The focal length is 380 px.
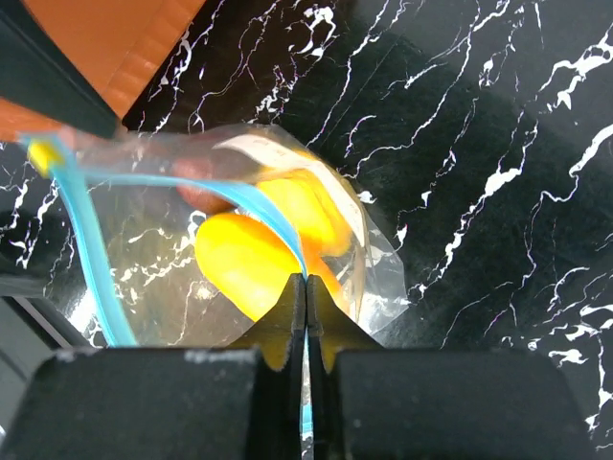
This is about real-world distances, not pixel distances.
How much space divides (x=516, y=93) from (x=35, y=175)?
46.0 cm

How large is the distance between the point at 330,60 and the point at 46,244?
347 millimetres

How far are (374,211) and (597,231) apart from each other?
157 mm

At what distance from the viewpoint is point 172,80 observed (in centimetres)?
34.4

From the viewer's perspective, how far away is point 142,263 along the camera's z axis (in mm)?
363

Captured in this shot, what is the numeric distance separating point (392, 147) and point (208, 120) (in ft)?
0.541

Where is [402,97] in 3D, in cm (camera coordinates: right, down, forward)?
(7.2, -10.6, 29.0)

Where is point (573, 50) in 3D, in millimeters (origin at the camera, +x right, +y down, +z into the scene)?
(183, -128, 258)

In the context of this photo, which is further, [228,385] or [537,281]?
[537,281]

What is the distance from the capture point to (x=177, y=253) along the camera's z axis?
35.2cm

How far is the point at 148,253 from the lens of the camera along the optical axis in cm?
36.0

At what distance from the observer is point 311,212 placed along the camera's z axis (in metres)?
0.232

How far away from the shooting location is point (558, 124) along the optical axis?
10.35 inches

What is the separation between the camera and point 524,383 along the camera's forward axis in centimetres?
3.2

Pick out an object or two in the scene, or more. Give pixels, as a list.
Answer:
- light-blue zipper [278, 225]

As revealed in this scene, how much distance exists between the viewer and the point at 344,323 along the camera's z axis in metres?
0.095

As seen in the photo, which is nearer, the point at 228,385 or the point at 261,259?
the point at 228,385

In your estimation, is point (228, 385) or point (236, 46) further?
point (236, 46)
